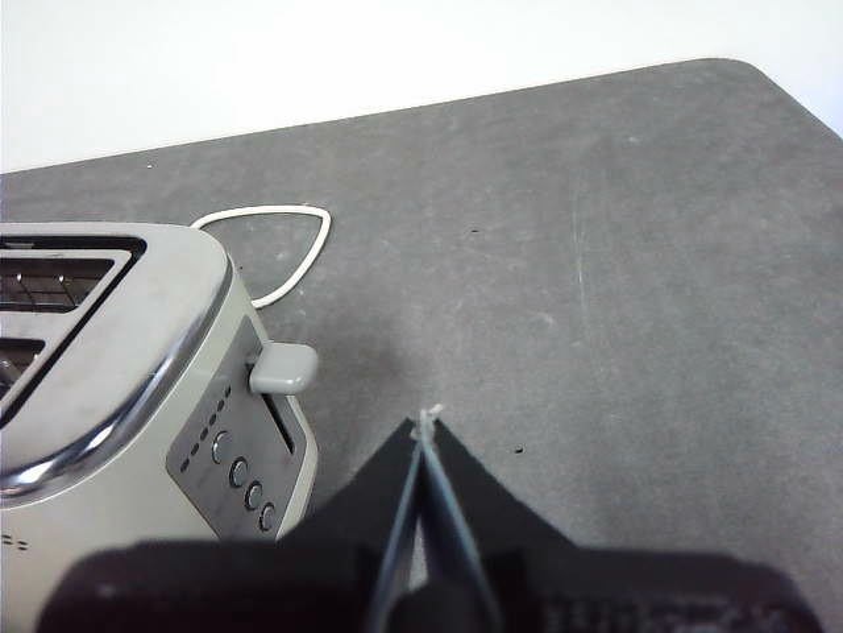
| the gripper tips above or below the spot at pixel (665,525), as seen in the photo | above |
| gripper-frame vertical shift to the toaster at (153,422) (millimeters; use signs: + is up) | -44 |
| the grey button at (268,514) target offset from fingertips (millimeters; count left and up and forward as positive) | (83, -131, 130) |
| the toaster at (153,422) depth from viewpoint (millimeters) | 219 |
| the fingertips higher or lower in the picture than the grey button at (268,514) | higher |
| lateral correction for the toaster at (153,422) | left |
